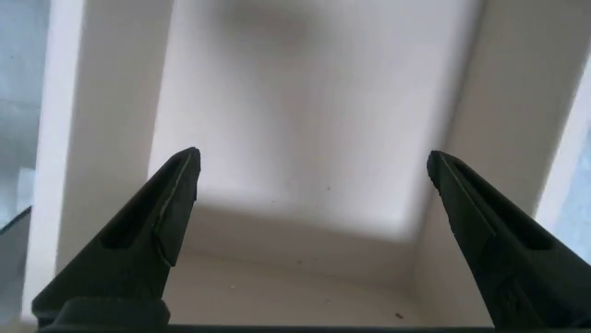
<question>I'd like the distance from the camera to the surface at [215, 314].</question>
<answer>25.6 cm.</answer>
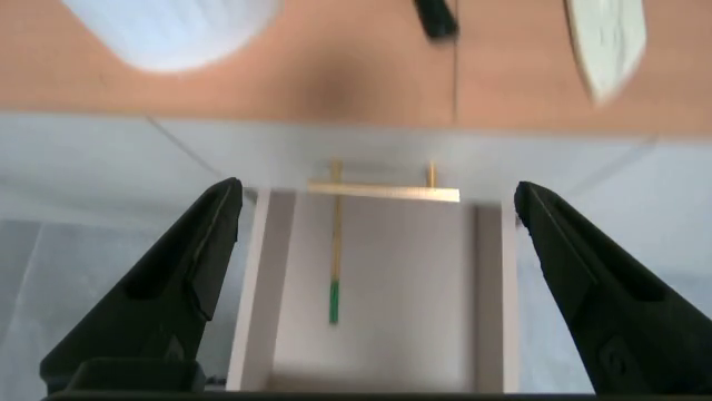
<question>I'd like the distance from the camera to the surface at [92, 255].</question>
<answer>111.9 cm.</answer>
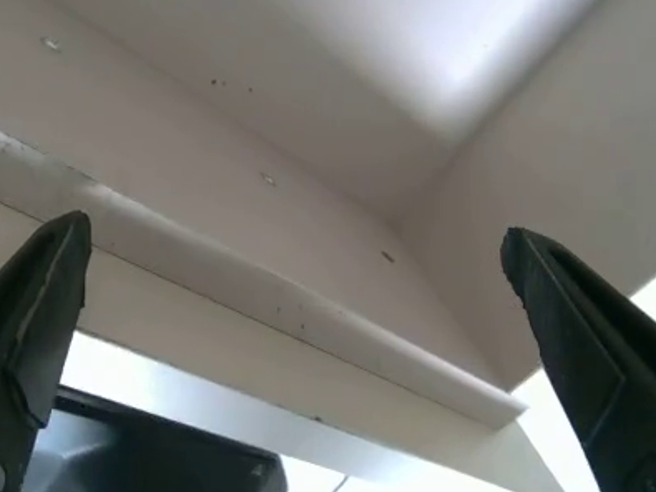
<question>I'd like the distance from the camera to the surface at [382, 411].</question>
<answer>17.4 cm.</answer>
